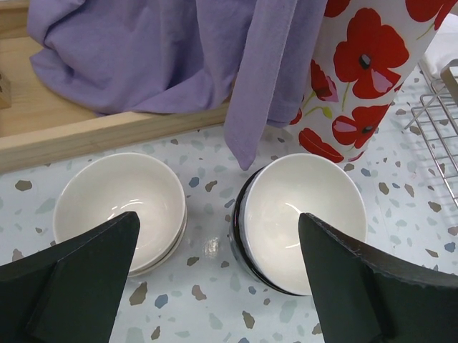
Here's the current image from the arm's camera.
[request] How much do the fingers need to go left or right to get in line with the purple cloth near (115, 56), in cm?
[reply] 13.8 to the left
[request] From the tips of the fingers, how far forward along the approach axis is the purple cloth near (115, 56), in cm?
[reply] 26.1
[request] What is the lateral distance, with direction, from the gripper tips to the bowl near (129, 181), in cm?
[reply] 10.1 to the left
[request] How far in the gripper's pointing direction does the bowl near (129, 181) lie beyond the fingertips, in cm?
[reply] 11.0
